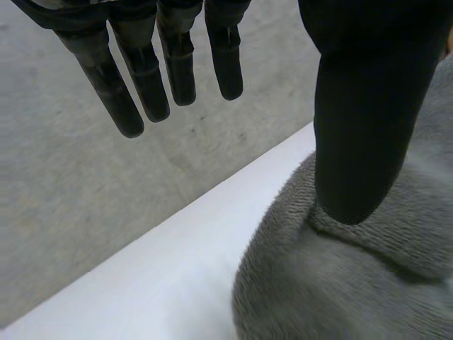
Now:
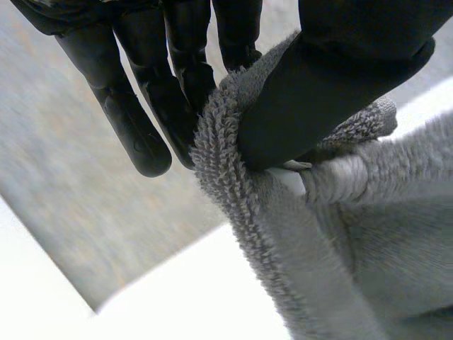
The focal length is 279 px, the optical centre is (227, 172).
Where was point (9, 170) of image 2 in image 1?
out of view
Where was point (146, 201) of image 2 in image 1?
[16, 228]
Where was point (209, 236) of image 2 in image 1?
[101, 264]
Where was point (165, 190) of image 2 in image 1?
[42, 214]
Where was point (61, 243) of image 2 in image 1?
out of view
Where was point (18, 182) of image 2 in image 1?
out of view
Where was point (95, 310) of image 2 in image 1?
out of view
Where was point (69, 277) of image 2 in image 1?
out of view
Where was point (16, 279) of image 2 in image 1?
out of view
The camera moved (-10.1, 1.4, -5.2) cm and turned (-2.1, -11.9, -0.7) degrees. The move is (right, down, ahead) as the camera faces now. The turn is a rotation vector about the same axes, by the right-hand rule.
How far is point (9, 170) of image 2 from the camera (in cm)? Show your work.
Match in image 1: out of view, so can't triangulate
Estimated depth ≈ 59.6 cm
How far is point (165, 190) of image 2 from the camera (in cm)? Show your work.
Match in image 1: (42, 214)
Lens distortion: small
Without the rotation = (42, 214) rotated by (2.1, 11.9, 0.7) degrees = (116, 198)
Shift in x = 116 - 165 = -49 px
Pixels from centre = 116 - 227 = -111 px
Depth = (focal length × move right - pixels from centre × move ahead) / shift = (279 × (-10.1) - (-111) × (-5.2)) / (-49) = (-2817.9 - 577.2) / (-49) = -3395.1 / (-49) = 69.3 cm
